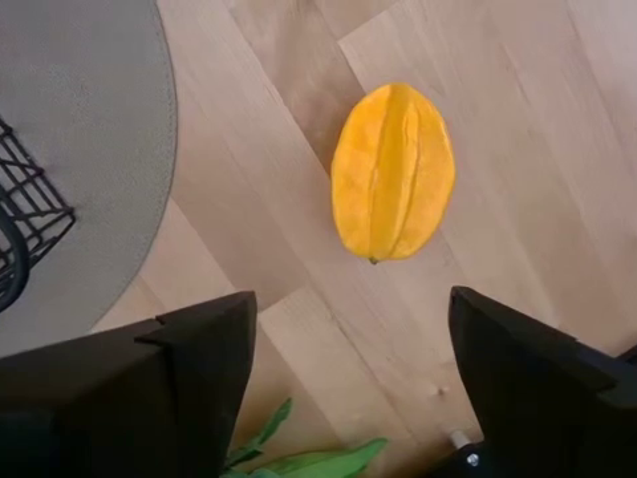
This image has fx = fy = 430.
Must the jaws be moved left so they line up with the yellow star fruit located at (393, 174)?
no
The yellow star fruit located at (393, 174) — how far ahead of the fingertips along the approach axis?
13.2 centimeters
